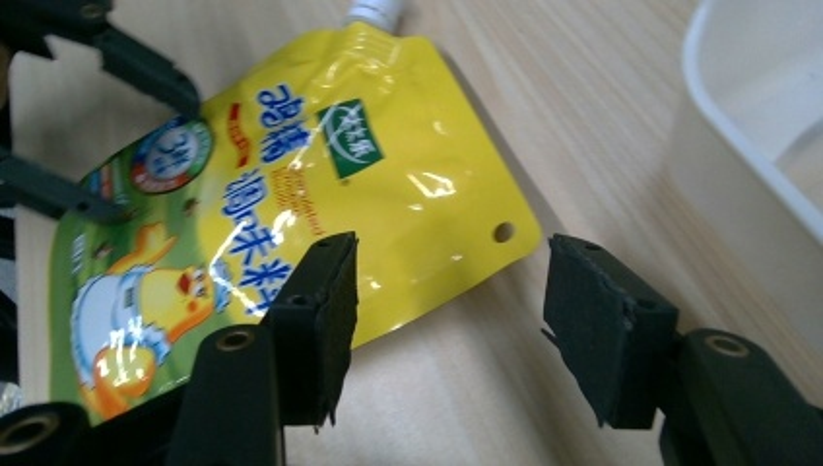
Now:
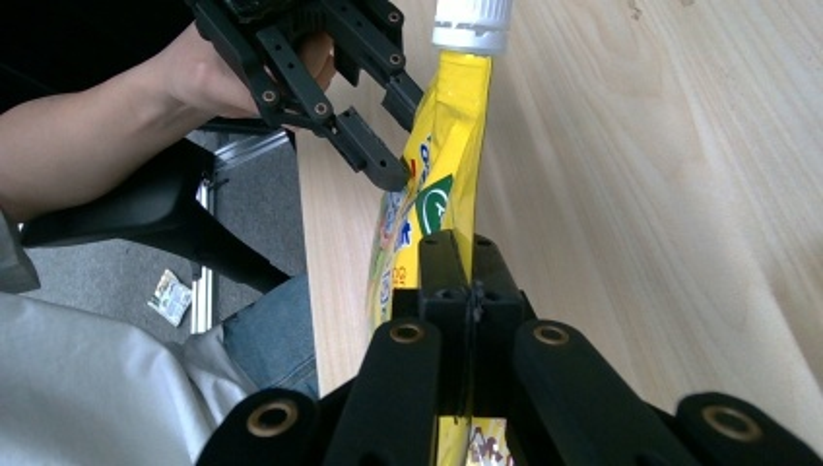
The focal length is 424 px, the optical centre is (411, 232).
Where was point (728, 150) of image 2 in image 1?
[526, 81]
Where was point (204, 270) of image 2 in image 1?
hidden
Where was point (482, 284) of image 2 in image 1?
on the gripper
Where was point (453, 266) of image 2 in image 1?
moved
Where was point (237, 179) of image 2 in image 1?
hidden
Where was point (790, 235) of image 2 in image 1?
[616, 173]
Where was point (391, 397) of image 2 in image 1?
on the gripper
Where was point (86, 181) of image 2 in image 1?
out of view
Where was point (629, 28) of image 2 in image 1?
out of view
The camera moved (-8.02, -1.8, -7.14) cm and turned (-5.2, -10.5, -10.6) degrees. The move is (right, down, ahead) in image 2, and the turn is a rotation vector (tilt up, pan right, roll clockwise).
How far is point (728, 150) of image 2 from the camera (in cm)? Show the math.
Same point in image 1: (526, 81)
Lens distortion: small
With the camera's turn undone = (526, 81) rotated by (5.2, 10.5, 10.6) degrees = (654, 57)
Disparity in y = 57 − 150 = -93 px
Pixels from centre = 57 − 232 = -175 px
Depth = (focal length × move down − pixels from centre × move ahead) / disparity = (424 × (-1.8) − (-175) × (-7.14)) / (-93) = (-763.2 − 1249.5) / (-93) = -2012.7 / (-93) = 21.6 cm
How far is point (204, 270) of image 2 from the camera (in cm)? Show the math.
Same point in image 1: hidden, so can't triangulate
Depth by eye ≈ 128.6 cm
